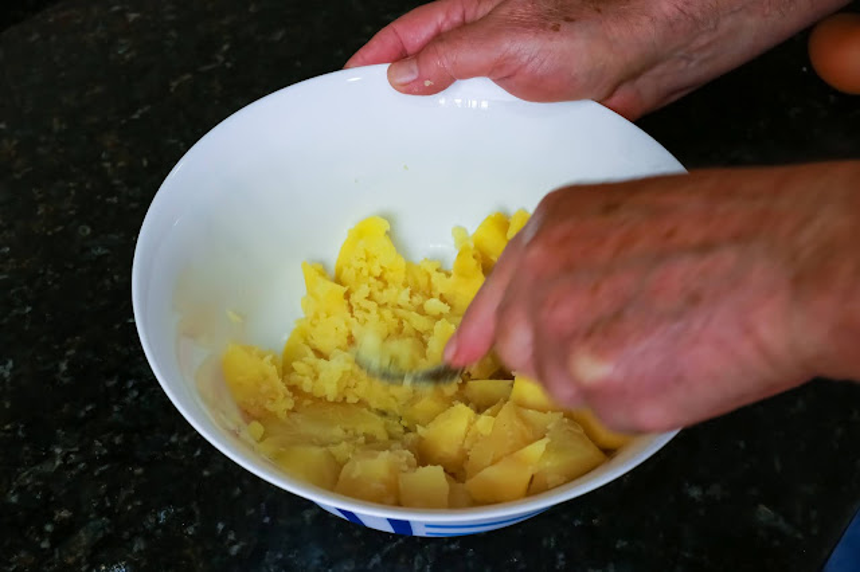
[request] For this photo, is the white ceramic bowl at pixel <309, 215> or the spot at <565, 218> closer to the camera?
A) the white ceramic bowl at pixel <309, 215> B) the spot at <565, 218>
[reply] B) the spot at <565, 218>
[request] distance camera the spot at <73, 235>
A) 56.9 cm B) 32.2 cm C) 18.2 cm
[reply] A) 56.9 cm
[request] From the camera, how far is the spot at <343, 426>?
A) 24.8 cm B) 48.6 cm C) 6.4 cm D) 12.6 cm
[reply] B) 48.6 cm
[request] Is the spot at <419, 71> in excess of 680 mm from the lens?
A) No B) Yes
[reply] A) No
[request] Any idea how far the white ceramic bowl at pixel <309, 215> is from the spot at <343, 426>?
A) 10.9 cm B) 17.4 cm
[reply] A) 10.9 cm
